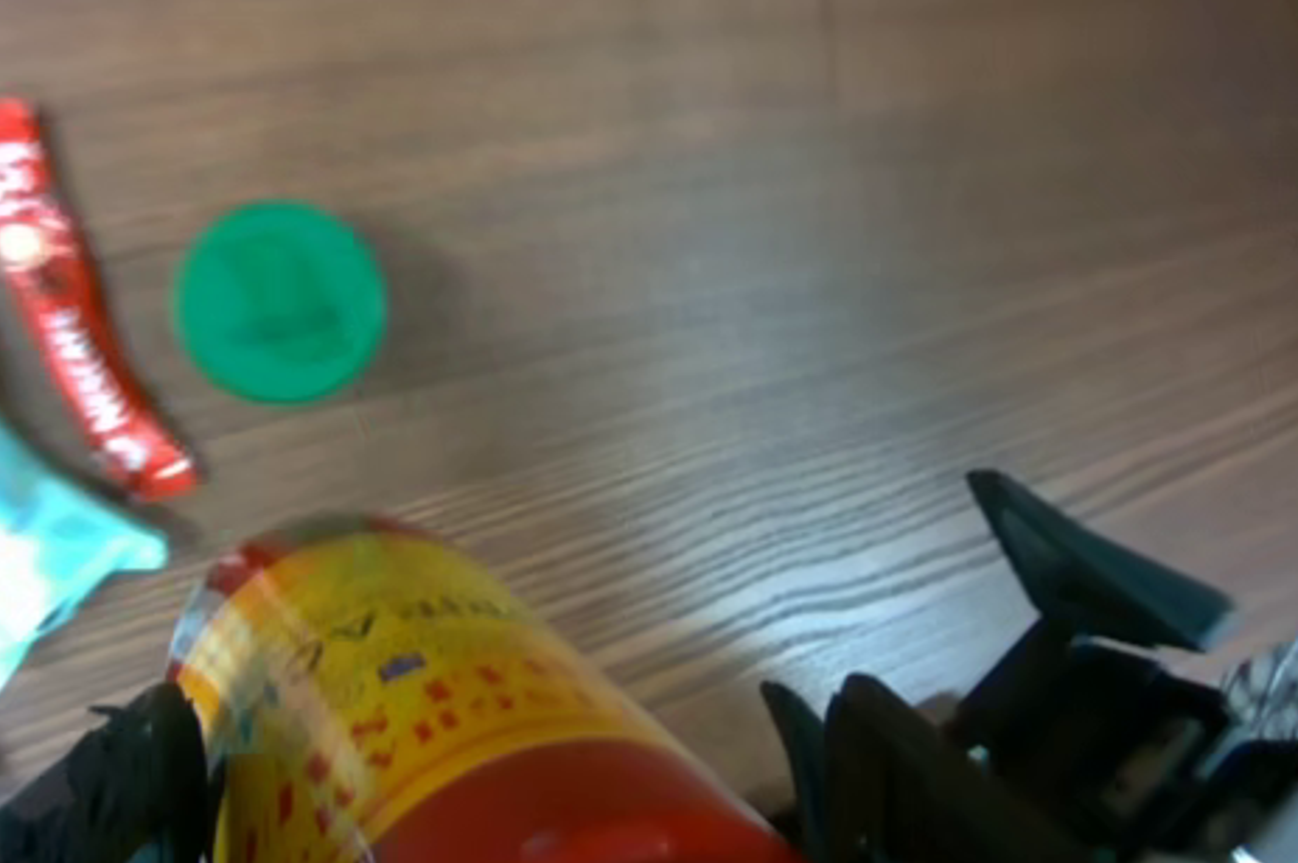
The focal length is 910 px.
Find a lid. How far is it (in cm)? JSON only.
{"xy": [281, 304], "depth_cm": 28.9}
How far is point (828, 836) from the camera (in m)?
0.08
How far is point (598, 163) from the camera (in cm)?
41.3
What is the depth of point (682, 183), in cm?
42.9
